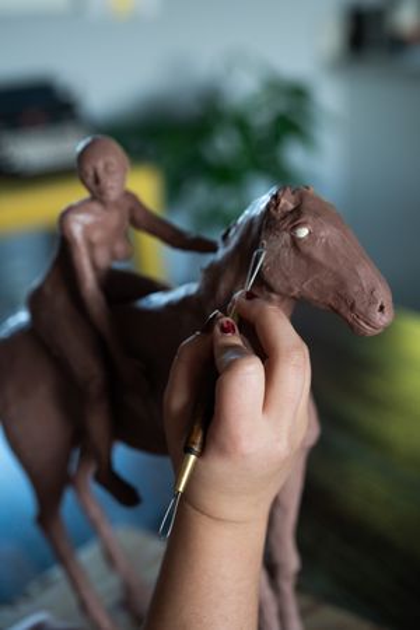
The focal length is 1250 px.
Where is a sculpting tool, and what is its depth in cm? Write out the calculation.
Location: (202, 417)
Endpoints: (163, 538), (261, 247)
Apparent size = √((261 - 163)² + (538 - 247)²) = 307 px
Real size ≈ 18.5 cm
Distance = focal length × real size / apparent size = 1250 × 18.5 / 307 = 75.3 cm
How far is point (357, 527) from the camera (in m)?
1.168
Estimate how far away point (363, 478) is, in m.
1.225
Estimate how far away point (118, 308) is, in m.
0.949
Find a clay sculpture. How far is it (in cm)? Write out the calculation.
Location: (93, 287)
Endpoints: (95, 478), (107, 139)
Apparent size = √((107 - 95)² + (478 - 139)²) = 339 px
Real size ≈ 25.4 cm
Distance = focal length × real size / apparent size = 1250 × 25.4 / 339 = 93.7 cm
